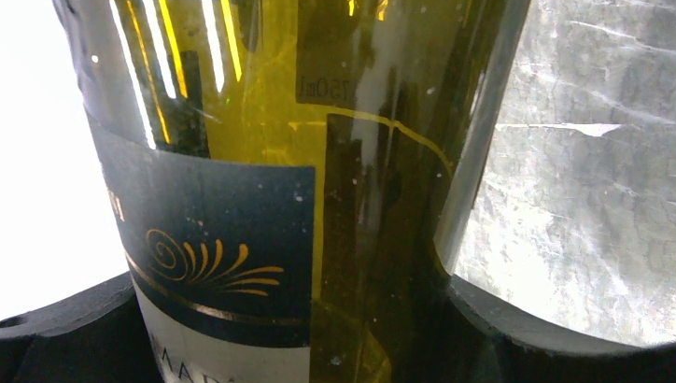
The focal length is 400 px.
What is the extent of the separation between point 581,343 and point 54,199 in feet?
2.192

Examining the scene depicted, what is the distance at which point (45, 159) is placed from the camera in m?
0.548

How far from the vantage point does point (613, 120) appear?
0.215 metres

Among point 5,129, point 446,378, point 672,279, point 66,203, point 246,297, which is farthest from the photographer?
point 66,203

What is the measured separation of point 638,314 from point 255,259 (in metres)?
0.236

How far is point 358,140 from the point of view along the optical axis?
5.4cm

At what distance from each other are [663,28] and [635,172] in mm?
68

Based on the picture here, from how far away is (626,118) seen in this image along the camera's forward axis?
8.30 inches

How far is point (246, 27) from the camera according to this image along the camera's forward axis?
47 millimetres

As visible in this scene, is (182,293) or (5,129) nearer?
(182,293)

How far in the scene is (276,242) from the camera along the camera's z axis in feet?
0.185

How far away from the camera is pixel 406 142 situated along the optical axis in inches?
2.29

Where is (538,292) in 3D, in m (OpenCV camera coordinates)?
(0.125, 0.063, 0.254)

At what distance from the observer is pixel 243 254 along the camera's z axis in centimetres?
5.7

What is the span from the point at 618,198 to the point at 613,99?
5.1 cm

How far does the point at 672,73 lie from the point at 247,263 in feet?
0.748

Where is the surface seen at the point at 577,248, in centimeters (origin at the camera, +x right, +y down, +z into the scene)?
(13.7, 3.3, 23.5)

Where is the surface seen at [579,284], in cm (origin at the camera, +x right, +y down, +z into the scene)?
(13.9, 5.4, 23.5)

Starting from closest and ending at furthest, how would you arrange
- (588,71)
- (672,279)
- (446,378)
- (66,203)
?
(446,378) < (672,279) < (588,71) < (66,203)

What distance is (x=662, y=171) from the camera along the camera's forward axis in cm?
20.1

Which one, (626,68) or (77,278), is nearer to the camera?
(626,68)

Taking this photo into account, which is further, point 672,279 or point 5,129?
point 5,129

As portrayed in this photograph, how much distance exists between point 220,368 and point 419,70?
57mm
